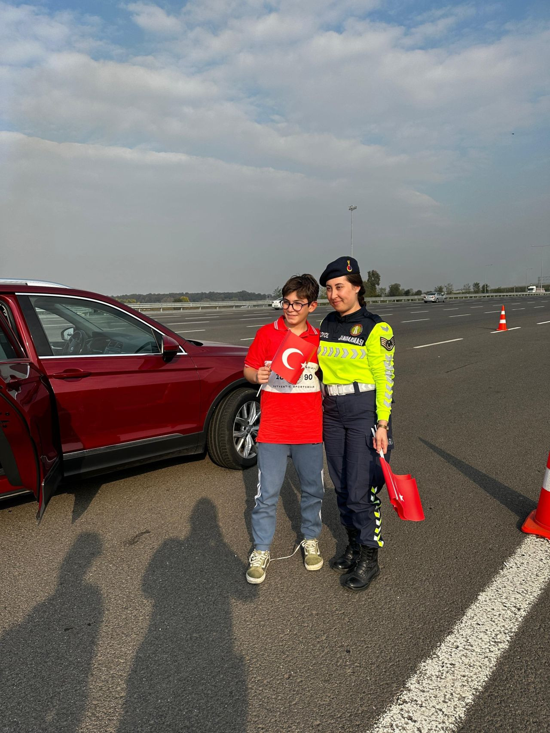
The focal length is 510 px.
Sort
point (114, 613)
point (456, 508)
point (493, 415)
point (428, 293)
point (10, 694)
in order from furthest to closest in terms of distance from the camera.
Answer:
point (428, 293) → point (493, 415) → point (456, 508) → point (114, 613) → point (10, 694)

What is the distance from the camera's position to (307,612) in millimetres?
2537

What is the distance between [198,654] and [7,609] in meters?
1.09

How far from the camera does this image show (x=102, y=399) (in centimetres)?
360

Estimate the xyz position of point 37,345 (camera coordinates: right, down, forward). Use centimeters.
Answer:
(-162, -15, 348)

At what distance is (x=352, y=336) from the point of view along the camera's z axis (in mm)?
2691

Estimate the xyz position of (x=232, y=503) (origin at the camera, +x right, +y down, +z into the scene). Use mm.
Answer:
(-322, 1033, 3836)

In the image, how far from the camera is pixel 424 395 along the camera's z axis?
7.55 metres

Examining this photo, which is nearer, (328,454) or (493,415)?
(328,454)

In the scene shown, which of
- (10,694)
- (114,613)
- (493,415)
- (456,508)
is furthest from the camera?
(493,415)

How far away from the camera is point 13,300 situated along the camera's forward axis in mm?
3449

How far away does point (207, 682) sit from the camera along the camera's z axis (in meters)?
2.09

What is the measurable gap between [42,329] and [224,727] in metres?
2.71

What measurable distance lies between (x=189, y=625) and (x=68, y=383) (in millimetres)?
1818

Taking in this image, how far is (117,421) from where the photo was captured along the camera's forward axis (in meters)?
3.68

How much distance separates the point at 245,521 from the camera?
3547 millimetres

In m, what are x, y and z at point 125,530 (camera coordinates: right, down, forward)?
(-1.00, 1.10, 3.41)

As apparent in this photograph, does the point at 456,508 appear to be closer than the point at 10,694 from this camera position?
No

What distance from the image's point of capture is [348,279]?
106 inches

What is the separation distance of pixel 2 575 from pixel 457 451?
396 centimetres

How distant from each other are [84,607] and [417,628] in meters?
1.66

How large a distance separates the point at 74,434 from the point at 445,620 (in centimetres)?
254

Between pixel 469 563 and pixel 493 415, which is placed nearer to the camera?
pixel 469 563
